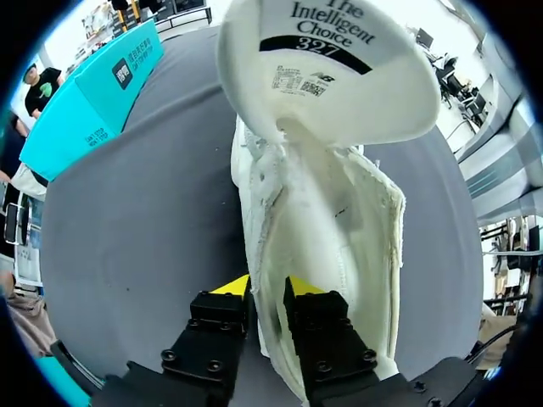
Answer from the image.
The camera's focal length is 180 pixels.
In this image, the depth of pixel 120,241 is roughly 15.1 cm.
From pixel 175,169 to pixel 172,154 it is 2.3 cm.
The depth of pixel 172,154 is 18.6 cm.
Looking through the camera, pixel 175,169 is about 18.1 cm away.
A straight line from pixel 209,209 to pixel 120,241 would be 11.9 cm long.
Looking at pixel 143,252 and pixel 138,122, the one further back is pixel 138,122.
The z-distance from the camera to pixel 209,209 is 16.9 cm.
